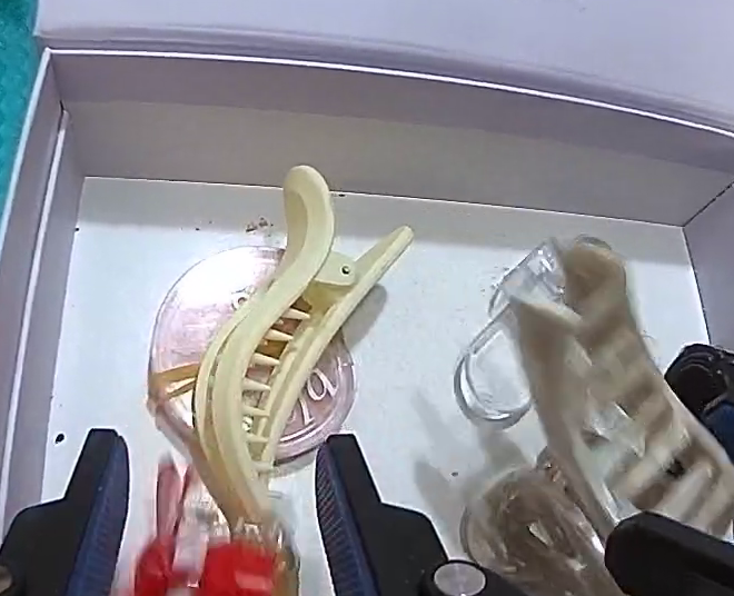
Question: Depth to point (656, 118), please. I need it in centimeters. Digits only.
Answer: 17.9

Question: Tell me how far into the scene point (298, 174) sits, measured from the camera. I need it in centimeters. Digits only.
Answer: 15.8

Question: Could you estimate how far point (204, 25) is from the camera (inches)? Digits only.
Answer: 5.7

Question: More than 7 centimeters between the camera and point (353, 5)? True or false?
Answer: true

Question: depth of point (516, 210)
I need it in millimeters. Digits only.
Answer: 217

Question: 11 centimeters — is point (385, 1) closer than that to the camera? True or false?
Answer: false

